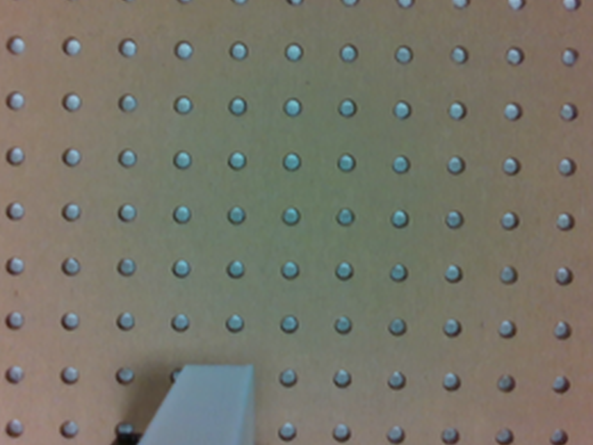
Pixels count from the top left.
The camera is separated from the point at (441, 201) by 37.0 centimetres.
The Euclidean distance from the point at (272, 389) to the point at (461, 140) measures 16.5 centimetres.
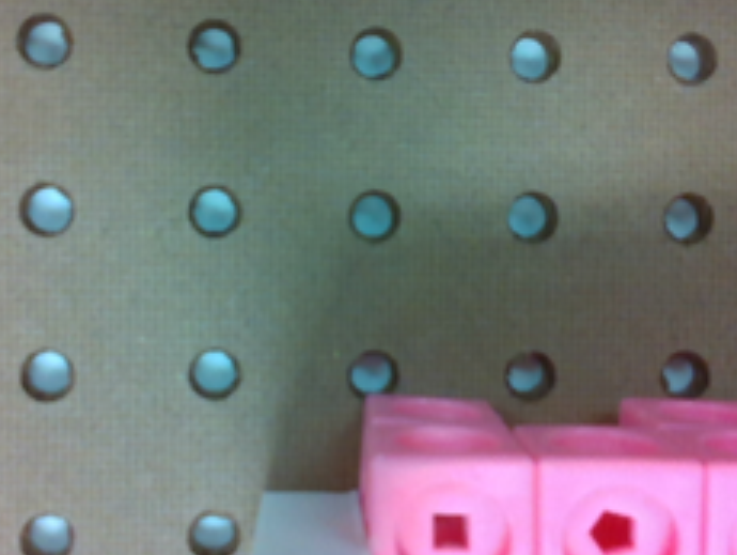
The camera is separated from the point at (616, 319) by 15.1 centimetres.
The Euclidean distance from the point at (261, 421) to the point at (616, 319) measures 5.6 centimetres.
